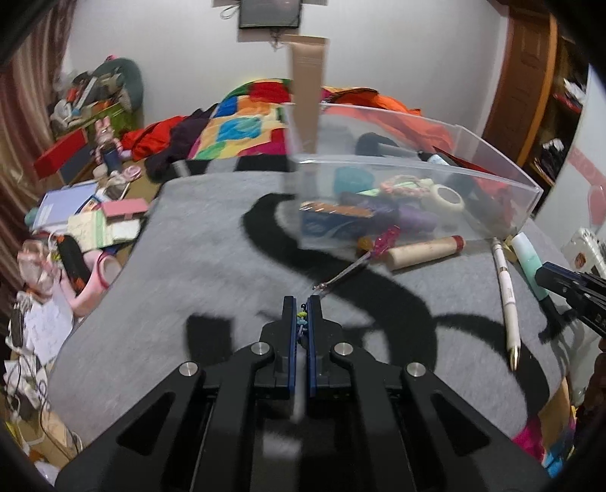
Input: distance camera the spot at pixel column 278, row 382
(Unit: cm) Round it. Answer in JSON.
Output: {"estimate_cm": 6}
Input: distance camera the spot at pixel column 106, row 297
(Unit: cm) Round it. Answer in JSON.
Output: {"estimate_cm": 13}
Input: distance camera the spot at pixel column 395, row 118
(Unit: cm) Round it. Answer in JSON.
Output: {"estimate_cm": 24}
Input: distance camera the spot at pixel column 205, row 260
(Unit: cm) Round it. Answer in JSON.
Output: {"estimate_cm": 15}
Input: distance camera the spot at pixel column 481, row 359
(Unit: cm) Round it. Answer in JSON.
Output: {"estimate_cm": 10}
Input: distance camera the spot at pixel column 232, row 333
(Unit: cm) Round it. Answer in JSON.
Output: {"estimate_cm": 12}
